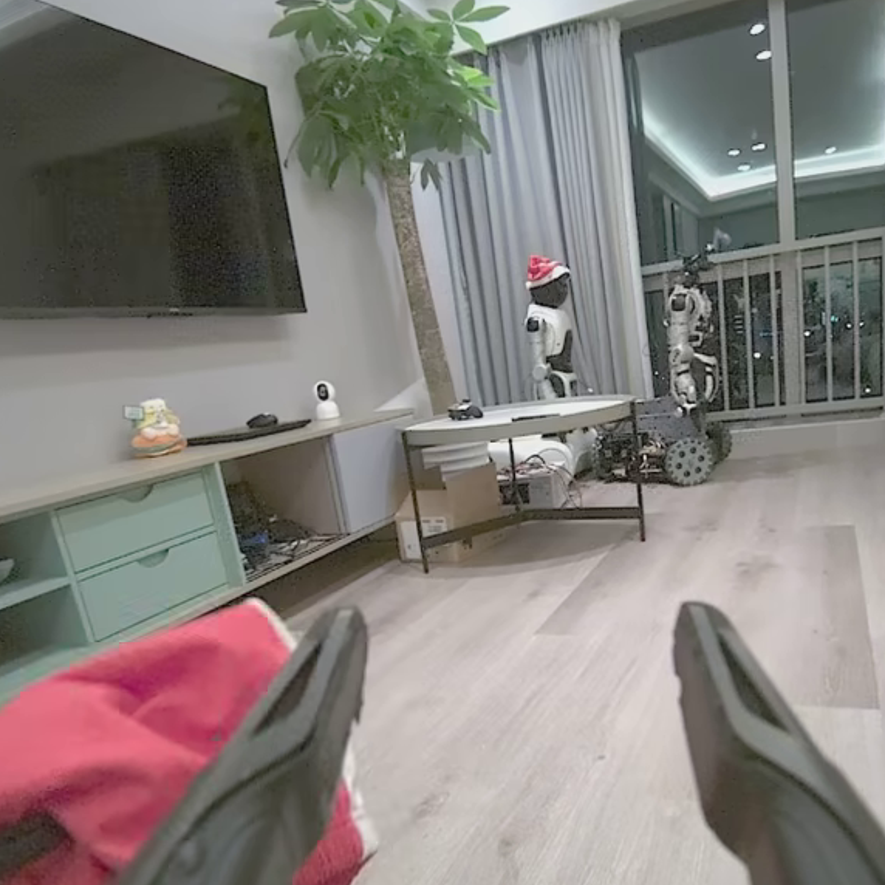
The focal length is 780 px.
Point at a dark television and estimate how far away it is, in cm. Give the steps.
Location: (92, 144)
Edges: (82, 19), (88, 315)
Apparent size = √((88 - 82)² + (315 - 19)²) = 296 px
True size ≈ 76.3 cm
Depth = focal length · true size / apparent size = 780 · 76.3 / 296 = 201.1 cm
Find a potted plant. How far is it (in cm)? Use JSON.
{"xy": [387, 85], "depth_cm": 281.8}
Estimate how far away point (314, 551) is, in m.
2.188
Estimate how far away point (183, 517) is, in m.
1.782
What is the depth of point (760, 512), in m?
2.620
